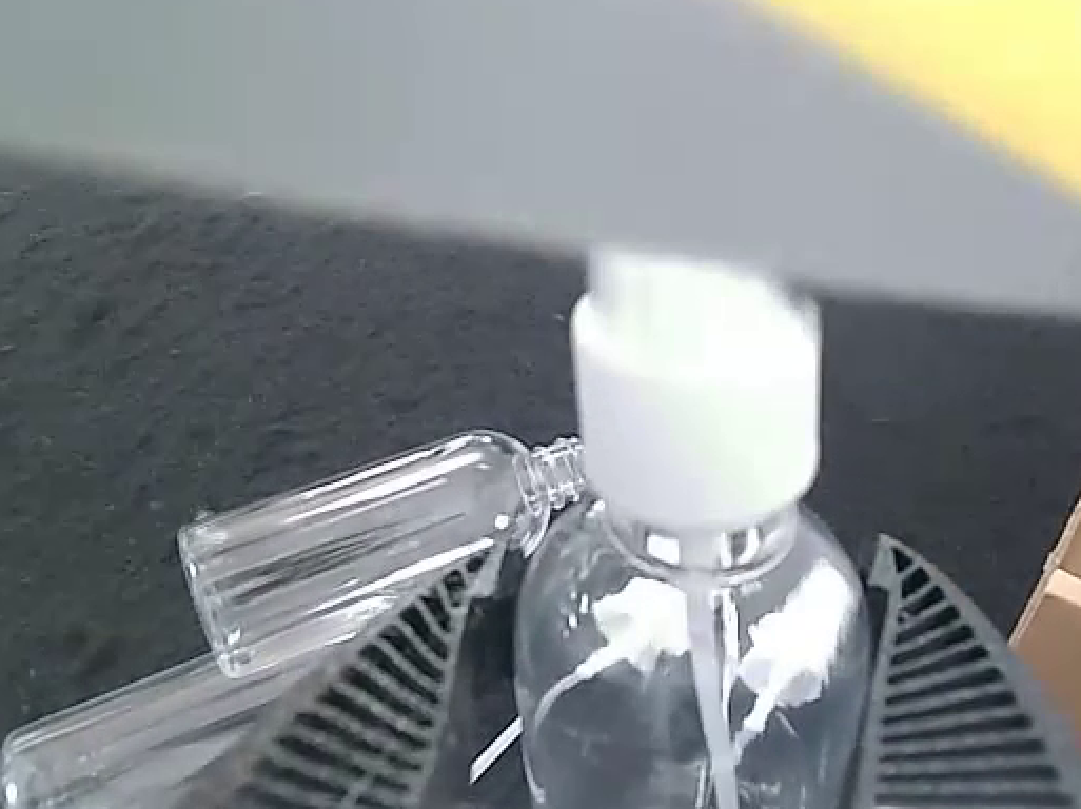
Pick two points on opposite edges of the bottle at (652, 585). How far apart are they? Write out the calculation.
Real size: about 4.1 cm
Edges: (523, 585), (858, 585)
Size in the image = 858 - 523 = 335 px
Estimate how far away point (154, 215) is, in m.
0.383
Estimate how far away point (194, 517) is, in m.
0.285
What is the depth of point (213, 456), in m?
0.300
